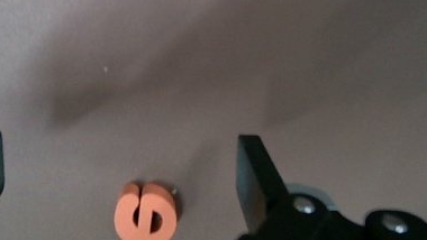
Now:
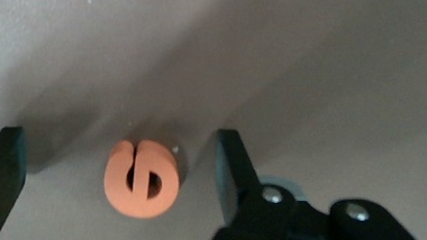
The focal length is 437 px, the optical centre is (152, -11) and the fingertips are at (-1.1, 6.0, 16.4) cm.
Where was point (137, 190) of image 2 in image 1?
[142, 225]
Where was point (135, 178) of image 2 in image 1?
[140, 216]
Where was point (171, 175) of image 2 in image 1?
[170, 213]
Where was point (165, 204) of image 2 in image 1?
[166, 237]
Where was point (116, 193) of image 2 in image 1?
[124, 228]
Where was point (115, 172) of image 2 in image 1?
[123, 211]
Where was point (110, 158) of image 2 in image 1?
[120, 199]
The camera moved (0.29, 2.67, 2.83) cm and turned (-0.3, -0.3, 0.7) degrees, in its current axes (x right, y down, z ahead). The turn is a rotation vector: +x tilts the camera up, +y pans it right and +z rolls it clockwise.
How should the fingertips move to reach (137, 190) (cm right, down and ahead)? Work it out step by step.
Same point in image 1: (142, 225)
Lens distortion: small, but the shift is too small to rely on once the turn is undone
Depth by eye ≈ 14.8 cm
Right of the camera = (x - centre x) * depth / focal length = (137 - 152) * 14.8 / 437 = -0.5 cm
Down from the camera = (y - centre y) * depth / focal length = (190 - (-11)) * 14.8 / 437 = 6.8 cm
From the fingertips = (right, down, depth) - fingertips = (-0.5, 6.8, 14.8) - (-1.1, 6.0, 16.4) = (0.6, 0.8, -1.6) cm
Between the fingers? yes
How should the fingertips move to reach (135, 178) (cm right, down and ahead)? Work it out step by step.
Same point in image 1: (140, 216)
Lens distortion: small
Corrected for the turn = (140, 216) rotated by (0.3, 0.3, -0.7) degrees = (145, 213)
Shift in y = 213 - 178 = 35 px
Pixels from centre = 213 - (-11) = 224 px
Depth = (focal length * move down - pixels from centre * move ahead) / shift = (437 * 2.67 - 224 * 2.83) / 35 = (1166.79 - 633.92) / 35 = 532.87 / 35 = 15.2 cm
Right of the camera = (x - centre x) * depth / focal length = (135 - 152) * 15.2 / 437 = -0.6 cm
Down from the camera = (y - centre y) * depth / focal length = (178 - (-11)) * 15.2 / 437 = 6.6 cm
From the fingertips = (right, down, depth) - fingertips = (-0.6, 6.6, 15.2) - (-1.1, 6.0, 16.4) = (0.5, 0.6, -1.2) cm
Between the fingers? yes
